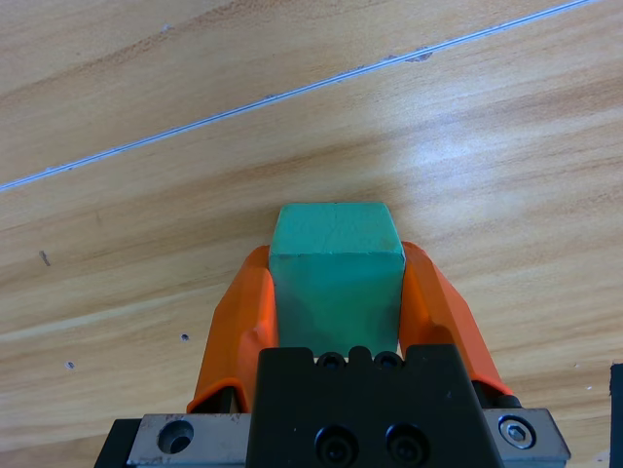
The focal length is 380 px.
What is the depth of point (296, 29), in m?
0.122
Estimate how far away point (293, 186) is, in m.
0.146
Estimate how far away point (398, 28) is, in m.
0.120
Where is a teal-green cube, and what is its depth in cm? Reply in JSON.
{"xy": [336, 263], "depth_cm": 11.4}
